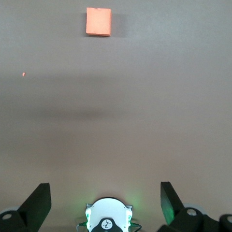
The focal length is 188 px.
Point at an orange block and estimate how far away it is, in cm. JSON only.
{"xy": [98, 21], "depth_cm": 49.5}
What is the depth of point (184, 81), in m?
0.580
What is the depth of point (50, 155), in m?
0.684
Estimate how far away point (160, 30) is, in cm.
53.3
